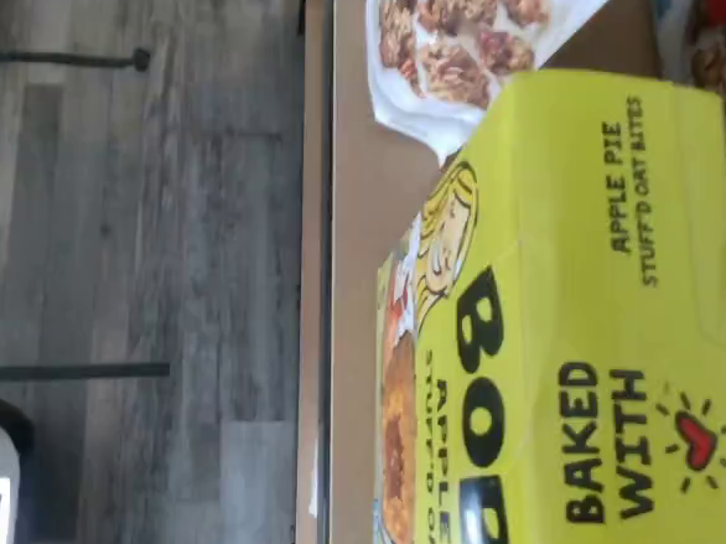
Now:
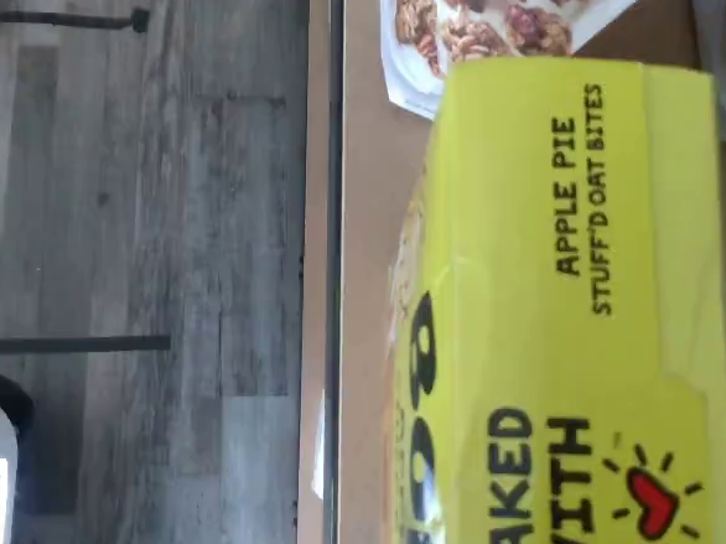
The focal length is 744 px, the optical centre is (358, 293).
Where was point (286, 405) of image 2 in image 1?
[284, 431]
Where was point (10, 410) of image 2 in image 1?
[13, 434]
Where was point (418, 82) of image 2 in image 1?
[401, 102]
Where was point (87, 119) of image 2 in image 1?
[90, 154]
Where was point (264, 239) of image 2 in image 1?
[262, 268]
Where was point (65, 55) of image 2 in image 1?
[69, 93]
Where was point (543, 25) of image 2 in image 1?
[509, 46]
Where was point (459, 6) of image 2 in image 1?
[435, 32]
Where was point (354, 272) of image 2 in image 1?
[345, 274]
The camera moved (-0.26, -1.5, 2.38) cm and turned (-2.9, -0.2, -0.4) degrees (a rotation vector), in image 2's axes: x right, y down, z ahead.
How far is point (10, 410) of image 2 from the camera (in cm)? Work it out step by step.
Match in image 1: (13, 434)
Lens distortion: small
Corrected for the turn = (13, 434) rotated by (2.9, 0.2, 0.4) degrees = (18, 393)
Shift in y = 393 − 410 = -17 px
Pixels from centre = 393 − 293 = 100 px
Depth = (focal length × move down − pixels from centre × move ahead) ÷ shift = (744 × (-1.5) − 100 × 2.38) ÷ (-17) = (-1116 − 238) ÷ (-17) = -1354 ÷ (-17) = 79.6 cm
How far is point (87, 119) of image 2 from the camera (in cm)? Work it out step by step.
Match in image 1: (90, 154)
Lens distortion: small
Corrected for the turn = (90, 154) rotated by (2.9, 0.2, 0.4) degrees = (91, 113)
Shift in y = 113 − 119 = -6 px, too small to triangulate
Depth ≈ 103.9 cm
